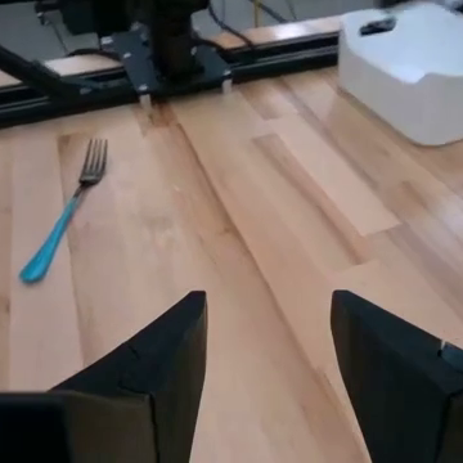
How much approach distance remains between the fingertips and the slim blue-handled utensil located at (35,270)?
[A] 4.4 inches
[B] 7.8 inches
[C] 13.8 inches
[B] 7.8 inches
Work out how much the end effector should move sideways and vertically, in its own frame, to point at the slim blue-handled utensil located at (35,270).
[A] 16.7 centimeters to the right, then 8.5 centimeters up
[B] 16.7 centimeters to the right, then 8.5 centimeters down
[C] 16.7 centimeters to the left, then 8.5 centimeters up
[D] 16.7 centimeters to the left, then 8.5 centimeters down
[D] 16.7 centimeters to the left, then 8.5 centimeters down
